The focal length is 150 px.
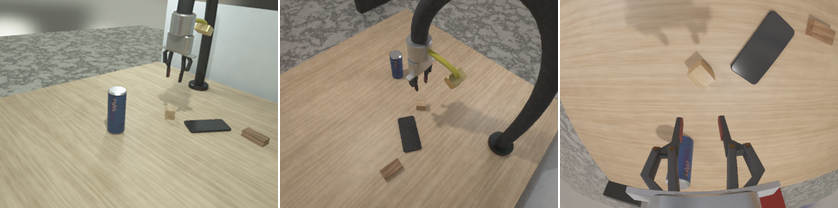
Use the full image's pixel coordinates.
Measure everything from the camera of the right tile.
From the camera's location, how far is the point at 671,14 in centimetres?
22.8

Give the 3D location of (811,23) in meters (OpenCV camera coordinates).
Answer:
(0.224, -0.150, 0.206)

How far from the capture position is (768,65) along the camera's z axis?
26.6 cm

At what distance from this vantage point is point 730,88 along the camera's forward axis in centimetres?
30.6

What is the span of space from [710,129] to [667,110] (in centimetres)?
11.6

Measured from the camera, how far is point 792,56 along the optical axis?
260 mm

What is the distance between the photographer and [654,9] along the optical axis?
8.75 inches

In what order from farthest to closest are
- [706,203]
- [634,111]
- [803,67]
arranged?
[634,111] > [803,67] > [706,203]

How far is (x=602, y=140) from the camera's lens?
429 millimetres

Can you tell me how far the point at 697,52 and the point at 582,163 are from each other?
2805 mm

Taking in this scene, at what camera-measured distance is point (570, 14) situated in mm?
210

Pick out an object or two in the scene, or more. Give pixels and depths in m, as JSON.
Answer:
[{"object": "can", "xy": [684, 162], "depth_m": 0.312}, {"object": "phone", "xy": [763, 48], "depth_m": 0.248}, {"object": "block", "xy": [701, 74], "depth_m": 0.255}]

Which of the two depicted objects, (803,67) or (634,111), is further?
(634,111)

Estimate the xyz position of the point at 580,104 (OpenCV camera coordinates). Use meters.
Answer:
(-0.353, 0.012, 0.351)

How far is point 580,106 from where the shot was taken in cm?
35.4

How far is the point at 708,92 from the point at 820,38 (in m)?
0.269

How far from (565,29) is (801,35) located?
1.787 ft
